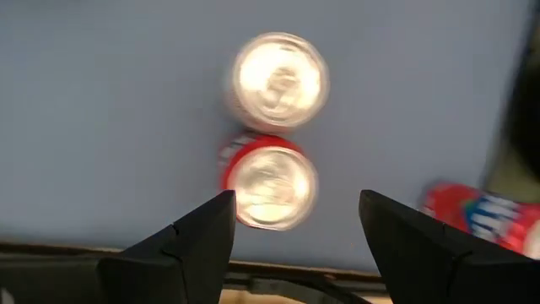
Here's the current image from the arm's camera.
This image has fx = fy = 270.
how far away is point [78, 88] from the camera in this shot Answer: approximately 9.4 in
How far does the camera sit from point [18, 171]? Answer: approximately 9.3 in
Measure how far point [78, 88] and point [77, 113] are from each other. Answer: approximately 0.9 in
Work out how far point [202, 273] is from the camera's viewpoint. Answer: approximately 2.7 in
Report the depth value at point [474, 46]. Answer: approximately 13.2 in
